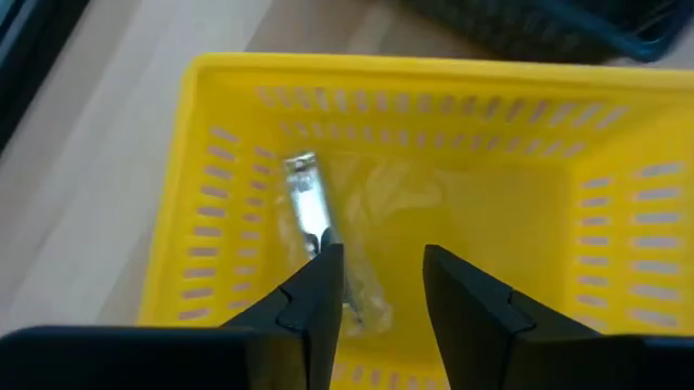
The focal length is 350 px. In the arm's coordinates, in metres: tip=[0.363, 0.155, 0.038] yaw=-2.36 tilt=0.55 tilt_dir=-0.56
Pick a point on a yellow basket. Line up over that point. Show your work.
Yellow basket: pixel (514, 163)
Spot straight below the gripper: (387, 260)
Error right in the picture ≈ 0.052 m
Error up in the picture ≈ 0.038 m
Picture right, in the arm's axes = (cos(yaw), sin(yaw)) = (cos(-2.36), sin(-2.36)) = (-0.710, -0.704)
Picture up, in the arm's axes = (-sin(yaw), cos(yaw)) = (0.704, -0.710)
Move = error right × picture right + error up × picture up = 0.052 × (-0.710, -0.704) + 0.038 × (0.704, -0.710) = (-0.010, -0.064) m
Goal = tip + move = (0.363, 0.155) + (-0.010, -0.064) = (0.353, 0.091) m
Distance to move = √((-0.010)² + (-0.064)²) = 0.065 m
Lined up already (within 0.02 m)? 0.065 ≥ 0.02, so no
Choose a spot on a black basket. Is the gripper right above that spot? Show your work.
Black basket: pixel (587, 31)
Spot straight below the gripper: (387, 260)
Error right in the picture ≈ 0.061 m
Error up in the picture ≈ 0.064 m
Picture right, in the arm's axes = (cos(yaw), sin(yaw)) = (cos(-2.36), sin(-2.36)) = (-0.710, -0.704)
Picture up, in the arm's axes = (-sin(yaw), cos(yaw)) = (0.704, -0.710)
Move = error right × picture right + error up × picture up = 0.061 × (-0.710, -0.704) + 0.064 × (0.704, -0.710) = (0.002, -0.088) m
Goal = tip + move = (0.363, 0.155) + (0.002, -0.088) = (0.365, 0.067) m
Distance to move = √(0.002² + (-0.088)²) = 0.088 m
Lined up (within 0.02 m)? 0.088 ≥ 0.02, so no
